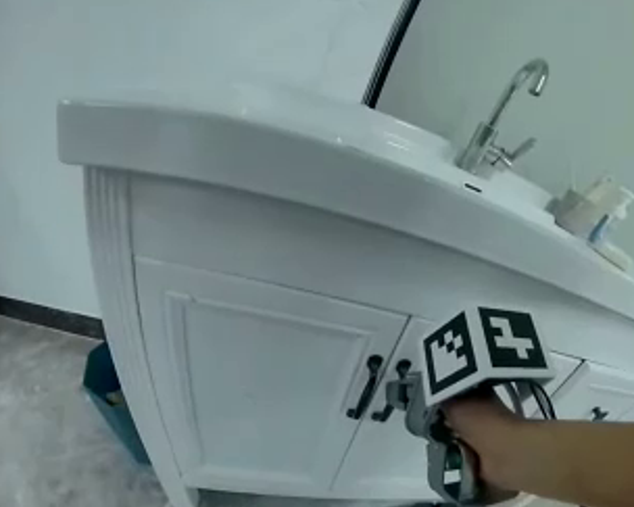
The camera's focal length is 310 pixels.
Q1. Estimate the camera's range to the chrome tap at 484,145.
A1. about 62.2 centimetres

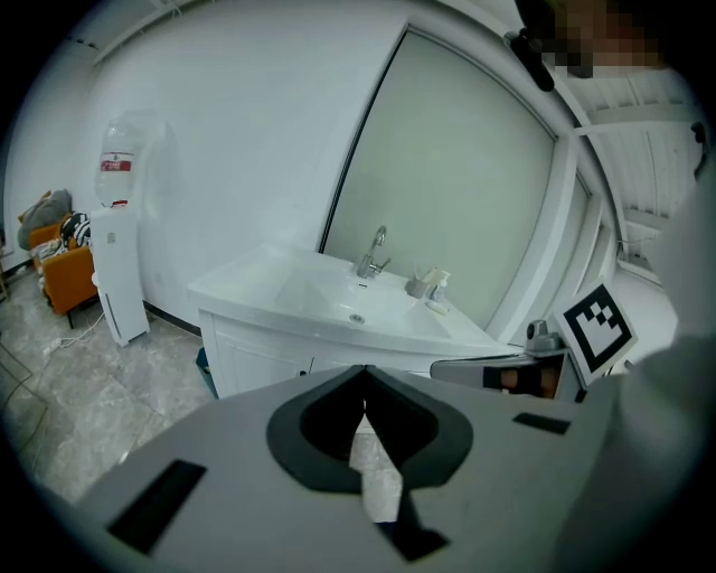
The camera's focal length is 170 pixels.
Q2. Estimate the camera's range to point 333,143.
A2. about 62.8 centimetres

